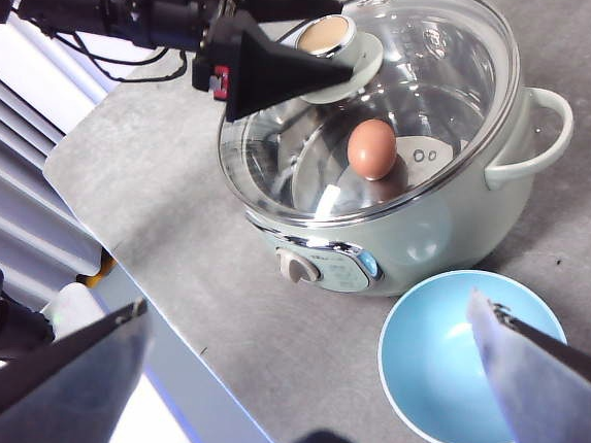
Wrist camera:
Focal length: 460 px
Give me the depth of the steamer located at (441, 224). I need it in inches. 12.1
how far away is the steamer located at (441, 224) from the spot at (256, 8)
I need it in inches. 8.0
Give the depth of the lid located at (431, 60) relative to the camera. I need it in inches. 15.2
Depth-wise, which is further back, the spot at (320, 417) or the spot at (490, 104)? spot at (320, 417)
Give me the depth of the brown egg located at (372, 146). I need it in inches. 15.0
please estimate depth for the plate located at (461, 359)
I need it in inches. 13.5
